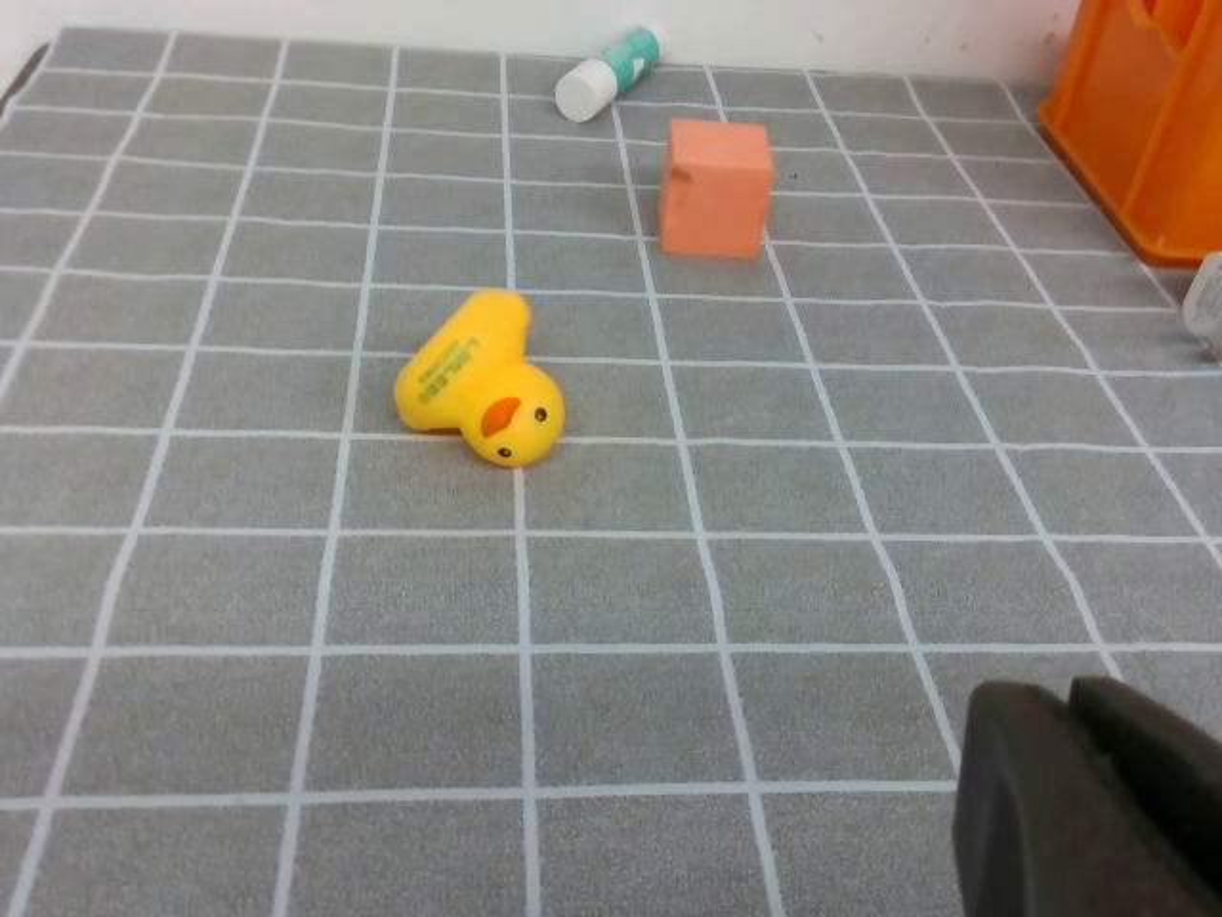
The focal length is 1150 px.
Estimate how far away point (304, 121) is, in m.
0.49
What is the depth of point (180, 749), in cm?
25.2
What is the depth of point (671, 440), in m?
0.35
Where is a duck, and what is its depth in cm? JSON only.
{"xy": [468, 383], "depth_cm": 30.9}
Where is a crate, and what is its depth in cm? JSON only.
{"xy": [1131, 113], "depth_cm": 46.5}
